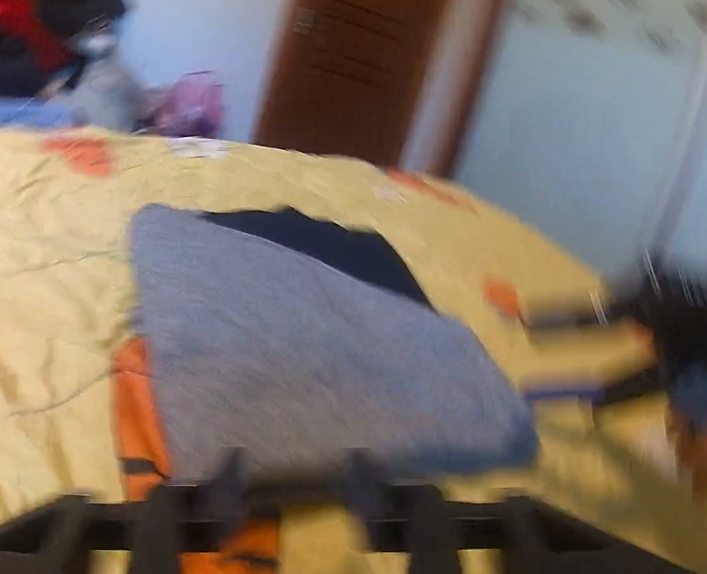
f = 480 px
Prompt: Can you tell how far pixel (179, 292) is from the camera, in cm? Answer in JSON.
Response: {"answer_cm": 26.8}

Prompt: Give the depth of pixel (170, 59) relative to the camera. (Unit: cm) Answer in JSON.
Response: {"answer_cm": 201.2}

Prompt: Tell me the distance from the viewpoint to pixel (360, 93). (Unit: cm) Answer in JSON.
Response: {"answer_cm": 249.7}

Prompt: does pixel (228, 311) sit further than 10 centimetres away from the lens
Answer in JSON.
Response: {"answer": true}

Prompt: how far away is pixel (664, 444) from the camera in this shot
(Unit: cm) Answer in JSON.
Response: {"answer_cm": 34.1}

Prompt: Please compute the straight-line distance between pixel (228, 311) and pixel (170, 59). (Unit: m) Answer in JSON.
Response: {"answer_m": 2.219}

